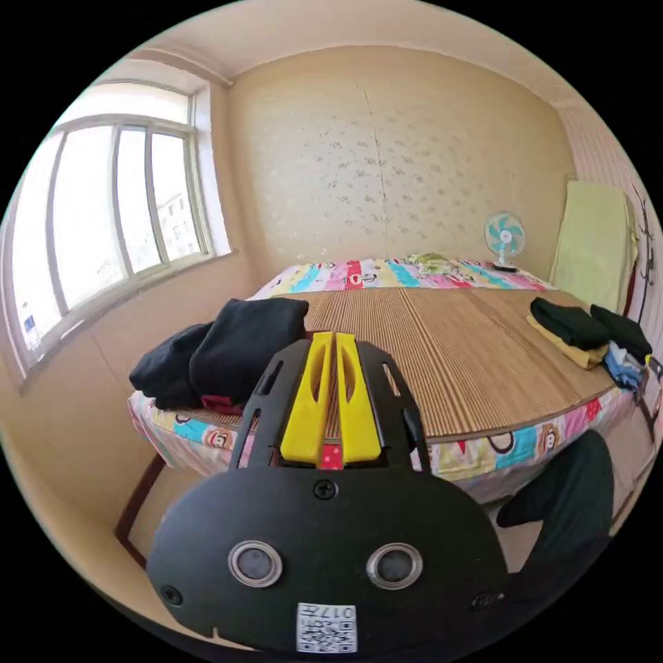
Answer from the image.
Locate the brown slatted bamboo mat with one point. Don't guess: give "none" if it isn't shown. (449, 352)
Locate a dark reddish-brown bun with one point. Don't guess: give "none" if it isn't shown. none
